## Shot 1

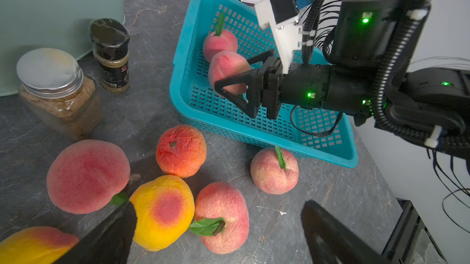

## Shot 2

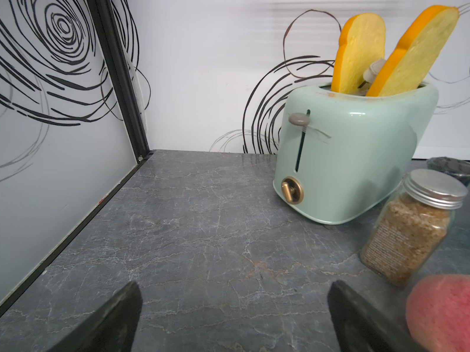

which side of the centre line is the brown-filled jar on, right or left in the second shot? right
